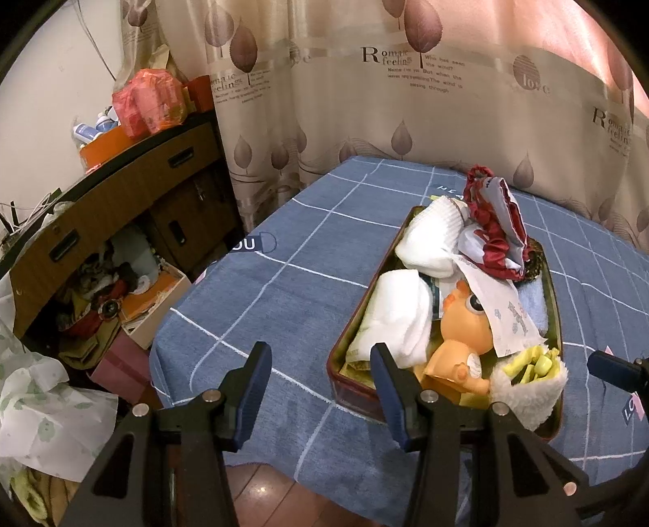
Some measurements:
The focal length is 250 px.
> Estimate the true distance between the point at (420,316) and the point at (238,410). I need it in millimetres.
149 millimetres
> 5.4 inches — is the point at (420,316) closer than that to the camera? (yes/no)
no
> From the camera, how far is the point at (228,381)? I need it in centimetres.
8.1 centimetres
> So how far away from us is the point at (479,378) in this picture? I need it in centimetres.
13.4 centimetres
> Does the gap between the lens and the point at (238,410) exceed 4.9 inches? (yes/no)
no
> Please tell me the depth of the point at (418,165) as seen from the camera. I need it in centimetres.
52.4 centimetres
